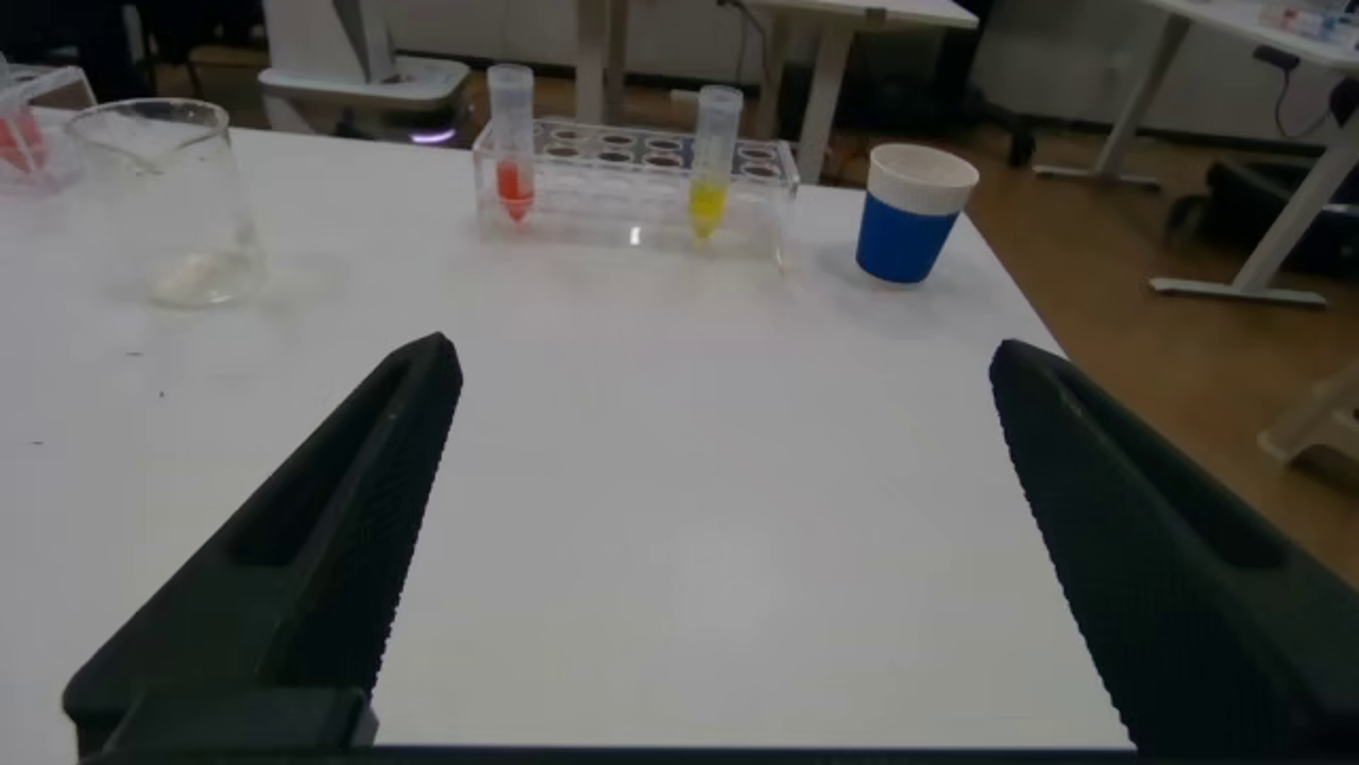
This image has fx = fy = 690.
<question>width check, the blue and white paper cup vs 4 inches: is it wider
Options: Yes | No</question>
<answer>No</answer>
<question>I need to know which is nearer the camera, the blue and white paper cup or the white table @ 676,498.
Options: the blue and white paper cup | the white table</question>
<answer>the white table</answer>
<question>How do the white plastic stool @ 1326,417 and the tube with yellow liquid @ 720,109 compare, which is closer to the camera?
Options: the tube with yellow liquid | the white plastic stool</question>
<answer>the tube with yellow liquid</answer>
